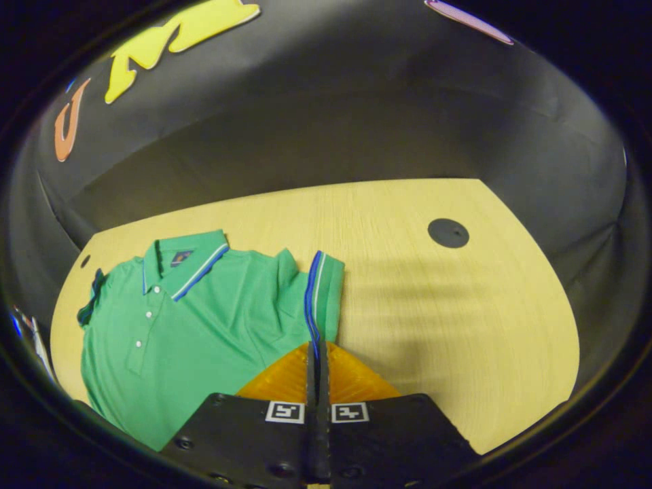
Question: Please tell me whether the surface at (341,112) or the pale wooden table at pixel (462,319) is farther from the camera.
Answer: surface at (341,112)

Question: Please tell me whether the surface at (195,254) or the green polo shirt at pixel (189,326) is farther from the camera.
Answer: surface at (195,254)

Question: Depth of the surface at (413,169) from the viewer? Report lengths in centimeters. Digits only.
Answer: 32.0

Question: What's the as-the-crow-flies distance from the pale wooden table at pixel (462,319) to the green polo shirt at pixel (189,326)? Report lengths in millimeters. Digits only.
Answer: 267

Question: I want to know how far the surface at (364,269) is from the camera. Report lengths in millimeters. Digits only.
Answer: 220

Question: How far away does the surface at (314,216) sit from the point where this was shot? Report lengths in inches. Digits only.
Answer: 11.8

